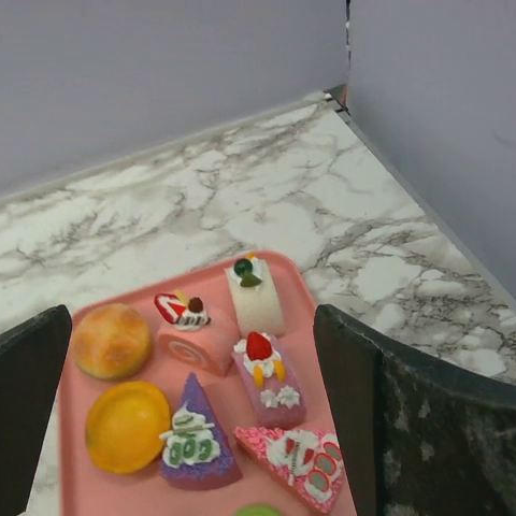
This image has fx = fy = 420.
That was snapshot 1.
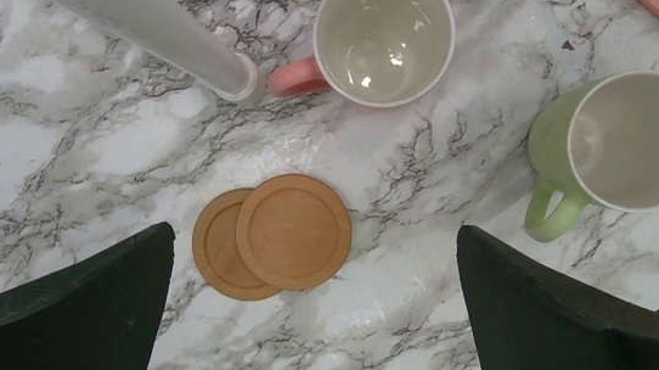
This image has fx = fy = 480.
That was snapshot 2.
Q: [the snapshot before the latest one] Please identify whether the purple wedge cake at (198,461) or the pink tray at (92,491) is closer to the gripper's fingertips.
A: the purple wedge cake
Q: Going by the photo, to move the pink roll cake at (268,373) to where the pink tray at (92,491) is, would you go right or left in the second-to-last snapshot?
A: left
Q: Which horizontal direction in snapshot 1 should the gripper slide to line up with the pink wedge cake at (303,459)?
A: right
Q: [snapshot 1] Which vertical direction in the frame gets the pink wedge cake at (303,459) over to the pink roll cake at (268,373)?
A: up
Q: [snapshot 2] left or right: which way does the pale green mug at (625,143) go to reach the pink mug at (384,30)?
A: left
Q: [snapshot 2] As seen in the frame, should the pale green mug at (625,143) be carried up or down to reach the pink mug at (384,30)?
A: up
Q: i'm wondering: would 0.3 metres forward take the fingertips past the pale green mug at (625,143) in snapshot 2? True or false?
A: true
